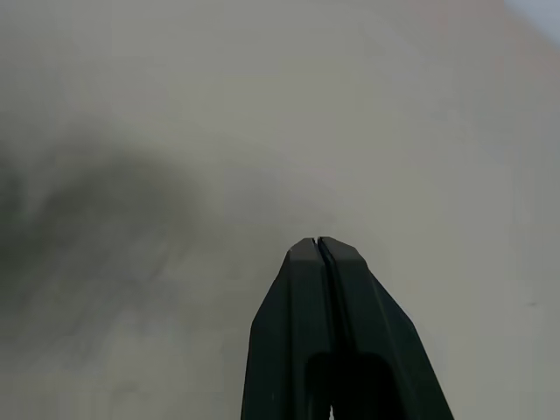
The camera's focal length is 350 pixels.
Next, the distance between the surface at 384,292 and the surface at 343,271. Answer in centimeters.

1.0 cm

Work out how far the surface at 310,262 is from the surface at 372,281. Answer in centimeters.

1.4 cm

Please tell me the depth of the surface at 384,292 as seen from the camera. Answer in centimeters.

7.2 cm

Camera distance of the surface at 344,297, in centimeters?

6.7 cm

Check whether the distance from the camera to the surface at 310,262 exceeds 10 cm. (yes/no)

no

Give me the range from the camera to the surface at 343,271. Answer in centimeters.

7.3 cm

Tell me how far into the scene the surface at 334,311 sits, measured from the camera. Answer in centimeters.

6.8 cm

